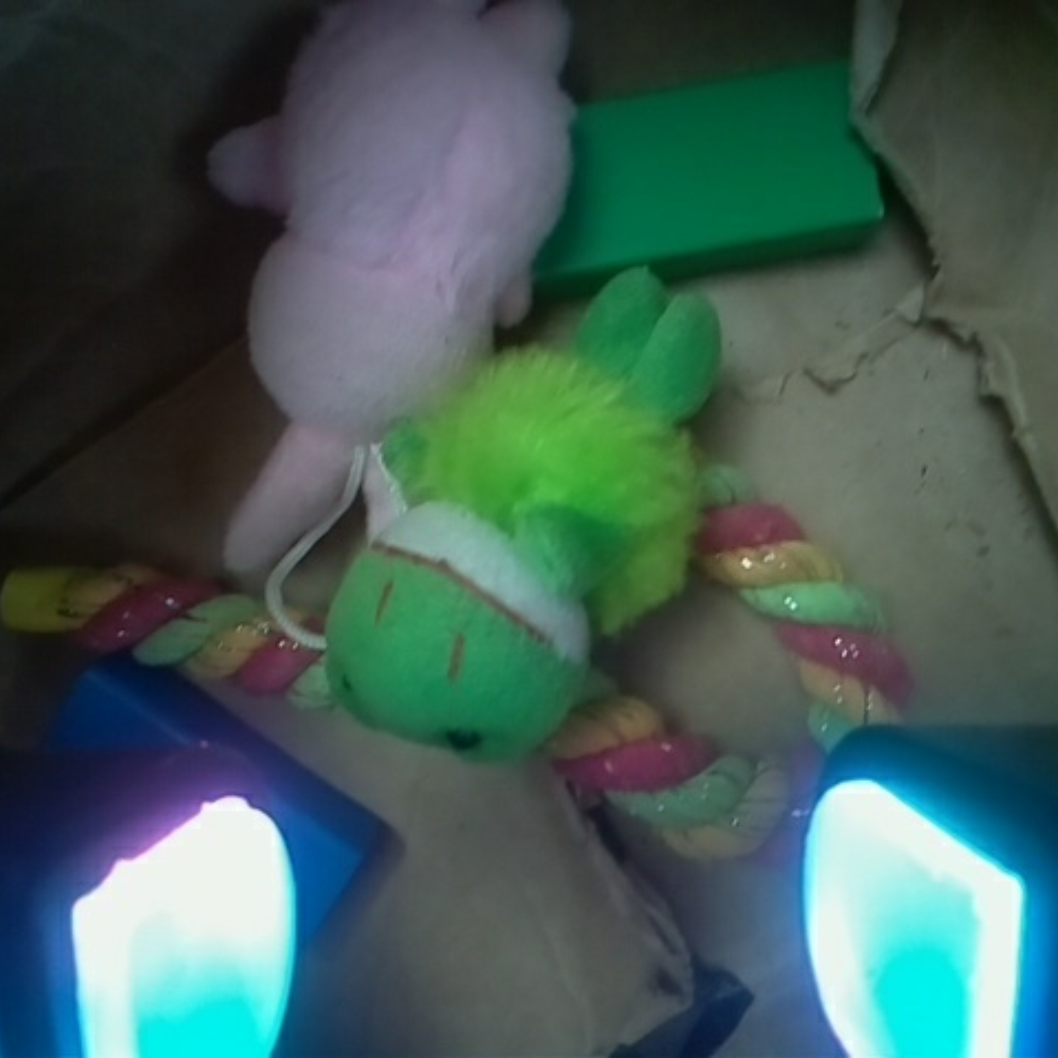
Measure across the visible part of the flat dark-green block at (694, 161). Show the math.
Real size ≈ 3.1 cm
Endpoints: (681, 88), (714, 268)
Size in the image = √((714 − 681)² + (268 − 88)²) = 183 px
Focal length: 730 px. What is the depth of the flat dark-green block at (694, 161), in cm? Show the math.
Distance = focal length × real size ÷ size in the image = 730 × 3.1 ÷ 183 = 12.4 cm
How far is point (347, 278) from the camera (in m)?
0.10
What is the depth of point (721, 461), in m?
0.14
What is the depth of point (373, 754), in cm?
14.4
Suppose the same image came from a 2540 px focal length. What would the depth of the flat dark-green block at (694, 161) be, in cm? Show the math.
Distance = focal length × real size ÷ size in the image = 2540 × 3.1 ÷ 183 = 43.0 cm
